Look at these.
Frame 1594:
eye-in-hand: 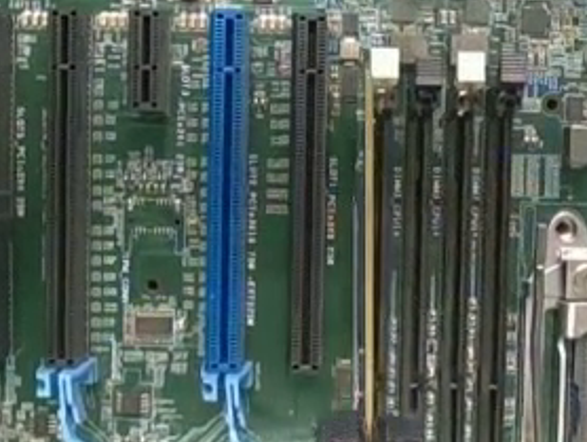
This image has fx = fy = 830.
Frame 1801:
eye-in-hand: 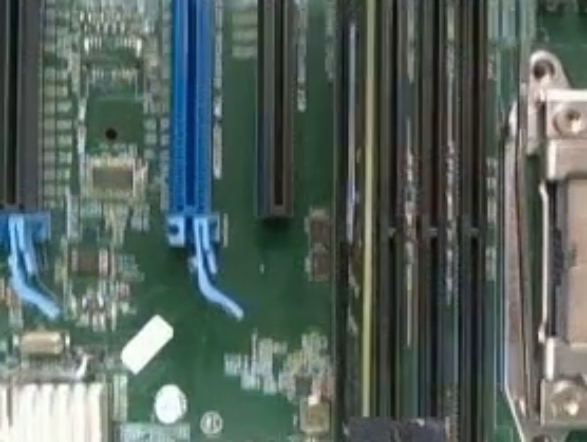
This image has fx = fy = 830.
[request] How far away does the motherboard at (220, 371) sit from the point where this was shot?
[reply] That's 205mm.
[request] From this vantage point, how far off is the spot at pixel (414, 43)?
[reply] That's 203mm.
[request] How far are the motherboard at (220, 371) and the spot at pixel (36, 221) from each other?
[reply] About 56mm, straight-line.
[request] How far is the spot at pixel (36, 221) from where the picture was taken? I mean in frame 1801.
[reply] 194mm.
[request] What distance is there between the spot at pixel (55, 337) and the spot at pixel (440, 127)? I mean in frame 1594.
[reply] 111mm or so.
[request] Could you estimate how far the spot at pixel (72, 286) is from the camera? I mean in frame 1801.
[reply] Approximately 203mm.
